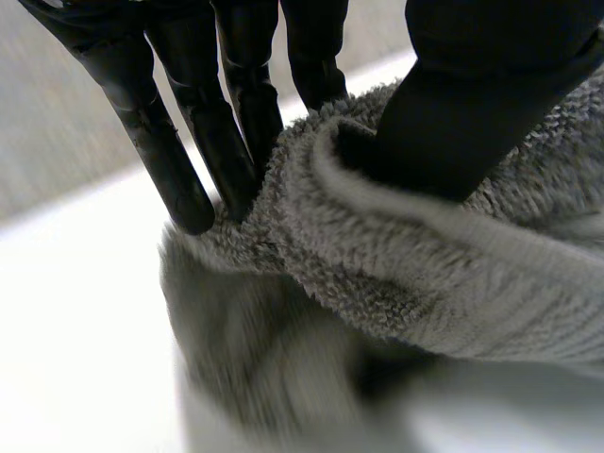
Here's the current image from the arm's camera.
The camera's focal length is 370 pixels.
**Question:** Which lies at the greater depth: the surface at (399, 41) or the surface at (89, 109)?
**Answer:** the surface at (399, 41)

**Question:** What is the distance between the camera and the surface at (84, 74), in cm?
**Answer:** 58.0 centimeters

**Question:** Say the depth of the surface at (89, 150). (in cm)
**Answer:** 61.7 centimeters

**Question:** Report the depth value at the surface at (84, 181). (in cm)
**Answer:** 63.0 centimeters

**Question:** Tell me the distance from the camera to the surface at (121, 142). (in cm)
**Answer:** 63.3 centimeters

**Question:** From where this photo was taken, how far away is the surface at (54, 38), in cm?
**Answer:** 55.1 centimeters

